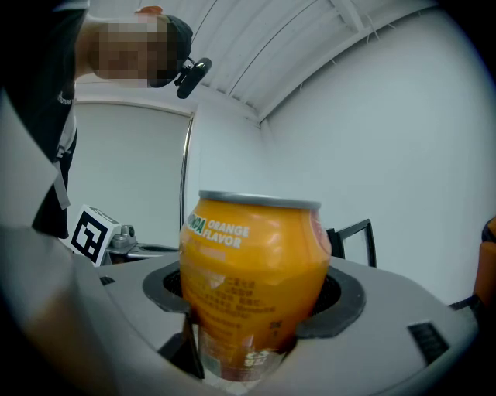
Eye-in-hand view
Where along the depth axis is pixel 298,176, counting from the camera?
Approx. 1.27 metres.

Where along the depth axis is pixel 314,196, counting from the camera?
Approx. 1.12 metres.

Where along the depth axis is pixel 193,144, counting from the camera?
Approx. 1.01 metres.

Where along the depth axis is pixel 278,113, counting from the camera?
Approx. 1.48 metres.

